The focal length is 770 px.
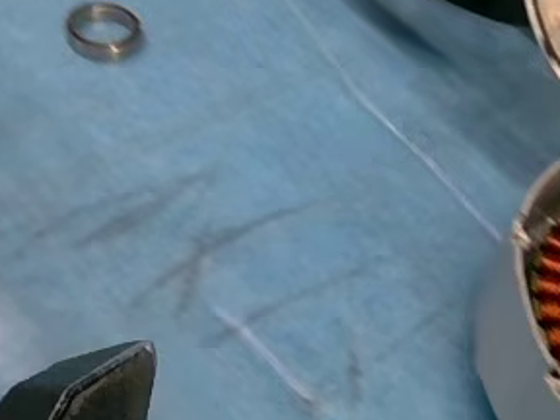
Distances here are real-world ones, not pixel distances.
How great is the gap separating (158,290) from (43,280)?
0.024m

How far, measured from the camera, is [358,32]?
23.9 centimetres

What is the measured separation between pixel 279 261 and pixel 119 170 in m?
0.044

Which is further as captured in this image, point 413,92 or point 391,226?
point 413,92

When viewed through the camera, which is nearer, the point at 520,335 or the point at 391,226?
the point at 520,335

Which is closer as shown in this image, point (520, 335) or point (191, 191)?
point (520, 335)

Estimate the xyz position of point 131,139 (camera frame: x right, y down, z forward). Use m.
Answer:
(-0.036, -0.017, 0.195)

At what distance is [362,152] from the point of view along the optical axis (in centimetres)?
20.5

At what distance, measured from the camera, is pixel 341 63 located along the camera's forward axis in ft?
0.747

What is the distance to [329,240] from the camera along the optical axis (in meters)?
0.183

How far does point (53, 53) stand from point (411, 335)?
119 millimetres

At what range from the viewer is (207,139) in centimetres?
19.9

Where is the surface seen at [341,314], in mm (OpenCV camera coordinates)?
(14, 23, 170)

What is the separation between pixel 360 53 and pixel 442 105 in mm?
29

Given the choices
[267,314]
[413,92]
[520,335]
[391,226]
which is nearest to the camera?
[520,335]

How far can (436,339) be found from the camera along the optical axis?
16.9cm

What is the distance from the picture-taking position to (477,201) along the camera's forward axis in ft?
0.655

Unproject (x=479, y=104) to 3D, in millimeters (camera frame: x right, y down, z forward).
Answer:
(58, -31, 226)

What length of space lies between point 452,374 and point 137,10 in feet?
0.447

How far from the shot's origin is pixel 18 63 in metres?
0.206

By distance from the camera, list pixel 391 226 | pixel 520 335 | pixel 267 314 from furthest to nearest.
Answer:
pixel 391 226 → pixel 267 314 → pixel 520 335

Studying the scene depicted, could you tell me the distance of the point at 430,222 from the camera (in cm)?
19.2

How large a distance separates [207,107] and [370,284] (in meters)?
0.066
